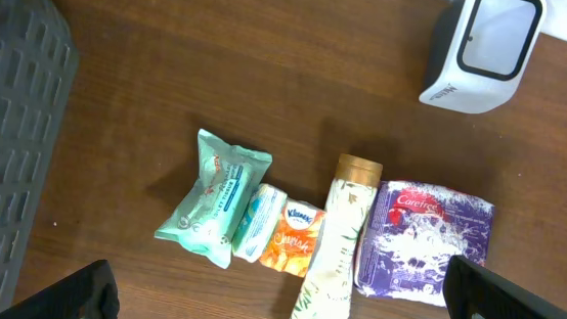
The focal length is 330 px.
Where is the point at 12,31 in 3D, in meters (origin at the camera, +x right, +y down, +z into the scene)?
(-0.192, -0.091, 0.232)

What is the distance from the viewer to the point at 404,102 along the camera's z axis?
1.331ft

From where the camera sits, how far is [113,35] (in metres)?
0.363

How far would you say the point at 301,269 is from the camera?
0.349m

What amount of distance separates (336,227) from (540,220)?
28.6 cm

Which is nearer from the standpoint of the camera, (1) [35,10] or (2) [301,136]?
(1) [35,10]

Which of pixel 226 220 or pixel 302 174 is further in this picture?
pixel 302 174

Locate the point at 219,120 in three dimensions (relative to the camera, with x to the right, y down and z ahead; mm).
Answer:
(-72, -44, 373)

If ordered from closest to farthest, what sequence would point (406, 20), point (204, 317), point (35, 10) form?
1. point (35, 10)
2. point (204, 317)
3. point (406, 20)

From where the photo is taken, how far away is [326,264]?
0.343m

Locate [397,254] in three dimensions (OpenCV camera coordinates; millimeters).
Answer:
(114, 95, 333)

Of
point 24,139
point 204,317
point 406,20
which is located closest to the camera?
point 24,139

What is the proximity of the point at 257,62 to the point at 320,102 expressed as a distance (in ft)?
0.285

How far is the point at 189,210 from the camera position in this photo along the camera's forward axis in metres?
0.322

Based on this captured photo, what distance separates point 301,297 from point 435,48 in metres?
0.325

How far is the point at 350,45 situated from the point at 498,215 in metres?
0.282

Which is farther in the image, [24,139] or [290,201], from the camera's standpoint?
[290,201]

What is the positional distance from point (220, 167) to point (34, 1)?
0.656ft

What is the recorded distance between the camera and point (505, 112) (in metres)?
0.424

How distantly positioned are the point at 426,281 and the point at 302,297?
127mm

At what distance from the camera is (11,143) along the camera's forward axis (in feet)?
0.847

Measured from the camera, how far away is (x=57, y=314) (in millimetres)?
71

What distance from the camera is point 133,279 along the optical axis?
1.149ft
